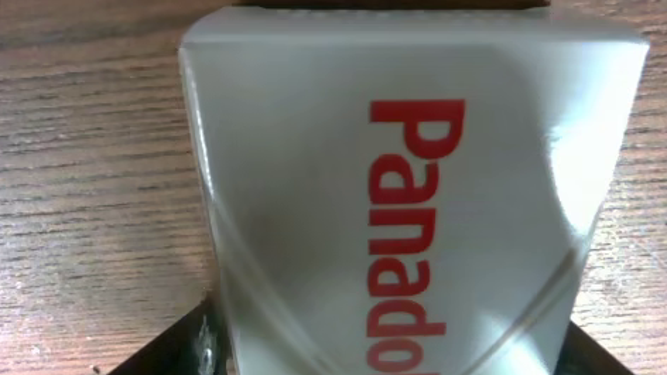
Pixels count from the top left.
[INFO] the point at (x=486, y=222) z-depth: 6 centimetres.
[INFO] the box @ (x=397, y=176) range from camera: 6 centimetres.
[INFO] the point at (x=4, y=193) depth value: 8 centimetres.
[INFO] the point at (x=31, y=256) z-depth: 9 centimetres.
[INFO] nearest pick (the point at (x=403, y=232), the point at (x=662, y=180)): The point at (x=403, y=232).
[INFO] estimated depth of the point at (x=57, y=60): 7 centimetres.
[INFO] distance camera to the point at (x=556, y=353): 7 centimetres.
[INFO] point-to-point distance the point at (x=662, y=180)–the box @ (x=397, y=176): 6 centimetres.
